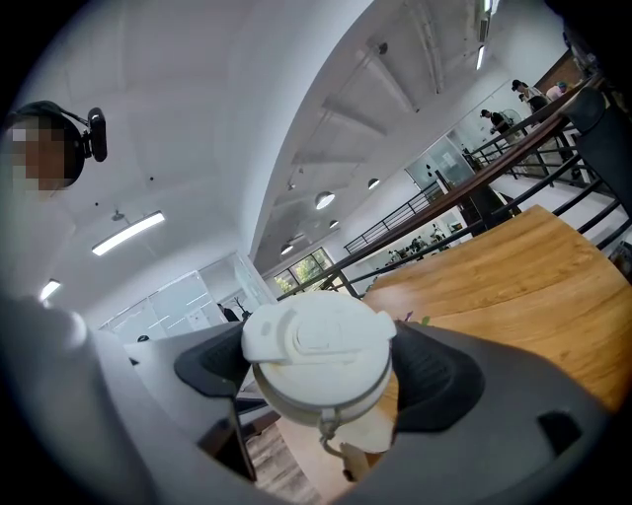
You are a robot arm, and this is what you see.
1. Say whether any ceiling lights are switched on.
Yes, some are lit.
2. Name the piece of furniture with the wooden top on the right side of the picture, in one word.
Table
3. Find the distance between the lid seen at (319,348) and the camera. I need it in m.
0.06 meters
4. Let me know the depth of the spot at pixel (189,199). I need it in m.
2.13 meters
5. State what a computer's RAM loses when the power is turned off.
The data stored in it.
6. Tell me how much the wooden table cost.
The photo can't show what the table cost.
